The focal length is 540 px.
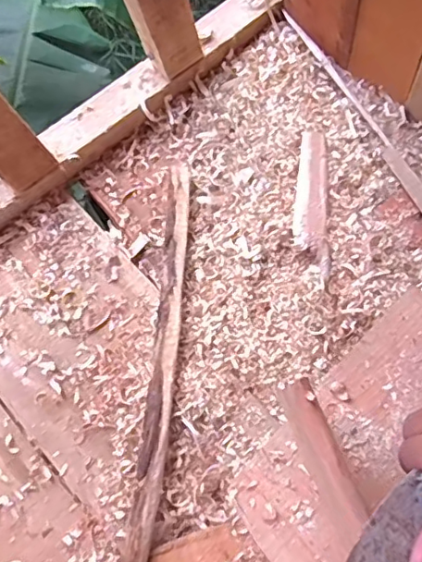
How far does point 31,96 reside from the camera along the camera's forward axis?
1.736 meters

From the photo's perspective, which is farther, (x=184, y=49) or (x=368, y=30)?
(x=184, y=49)

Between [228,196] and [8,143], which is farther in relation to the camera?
[228,196]

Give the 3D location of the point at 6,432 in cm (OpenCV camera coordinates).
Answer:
(-18.9, 14.0, 57.3)

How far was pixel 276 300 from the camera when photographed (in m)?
0.561

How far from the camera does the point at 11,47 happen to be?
1.823 meters

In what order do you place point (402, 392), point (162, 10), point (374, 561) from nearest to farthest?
point (374, 561) → point (402, 392) → point (162, 10)

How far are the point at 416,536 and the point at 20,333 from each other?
449mm

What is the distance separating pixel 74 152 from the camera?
59.9 cm

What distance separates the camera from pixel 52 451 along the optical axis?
56.3 cm

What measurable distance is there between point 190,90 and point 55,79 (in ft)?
4.182

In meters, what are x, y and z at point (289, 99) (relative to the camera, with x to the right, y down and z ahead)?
(0.092, -0.214, 0.613)

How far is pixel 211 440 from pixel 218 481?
3.6cm

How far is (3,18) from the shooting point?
5.976 feet

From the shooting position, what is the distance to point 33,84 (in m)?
1.721

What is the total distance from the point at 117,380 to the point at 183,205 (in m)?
0.188

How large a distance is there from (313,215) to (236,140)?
5.13 inches

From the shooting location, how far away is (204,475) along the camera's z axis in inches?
20.97

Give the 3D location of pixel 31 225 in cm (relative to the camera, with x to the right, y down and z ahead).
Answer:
(-18.9, -6.3, 61.4)

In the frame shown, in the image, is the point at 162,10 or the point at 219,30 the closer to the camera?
the point at 162,10

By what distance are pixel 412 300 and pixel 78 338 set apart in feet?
1.124

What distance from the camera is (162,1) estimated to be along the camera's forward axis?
512 millimetres

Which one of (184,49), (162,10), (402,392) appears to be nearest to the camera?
(402,392)
